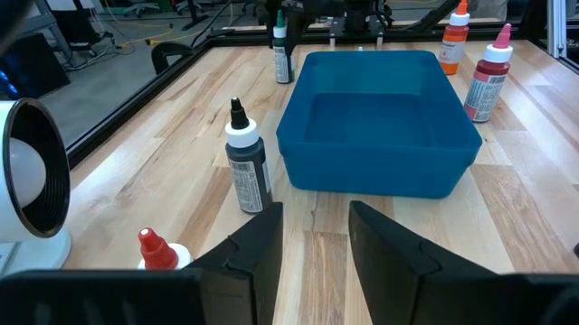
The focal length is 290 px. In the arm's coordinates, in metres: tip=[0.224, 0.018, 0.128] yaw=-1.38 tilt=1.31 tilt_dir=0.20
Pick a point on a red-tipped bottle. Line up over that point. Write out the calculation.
Red-tipped bottle: pixel (158, 253)
Where the gripper would land: below the image
Offset right in the image ≈ -0.074 m
Offset up in the image ≈ 0.009 m
Image right, in the arm's axes = (cos(yaw), sin(yaw)) = (cos(-1.38), sin(-1.38)) = (0.190, -0.982)
Image up, in the arm's axes = (-sin(yaw), cos(yaw)) = (0.982, 0.190)
Move = offset right × image right + offset up × image up = -0.074 × (0.190, -0.982) + 0.009 × (0.982, 0.190) = (-0.005, 0.074) m
Target = tip + move = (0.224, 0.018) + (-0.005, 0.074) = (0.219, 0.092) m
Distance to move = √((-0.005)² + 0.074²) = 0.074 m
Already lined up (within 0.02 m)? 0.074 ≥ 0.02, so no
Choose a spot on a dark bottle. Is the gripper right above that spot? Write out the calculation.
Dark bottle: pixel (246, 162)
Where the gripper would land: below the image
Offset right in the image ≈ -0.054 m
Offset up in the image ≈ 0.134 m
Image right, in the arm's axes = (cos(yaw), sin(yaw)) = (cos(-1.38), sin(-1.38)) = (0.190, -0.982)
Image up, in the arm's axes = (-sin(yaw), cos(yaw)) = (0.982, 0.190)
Move = offset right × image right + offset up × image up = -0.054 × (0.190, -0.982) + 0.134 × (0.982, 0.190) = (0.121, 0.078) m
Target = tip + move = (0.224, 0.018) + (0.121, 0.078) = (0.345, 0.096) m
Distance to move = √(0.121² + 0.078²) = 0.144 m
Lined up (within 0.02 m)? 0.144 ≥ 0.02, so no
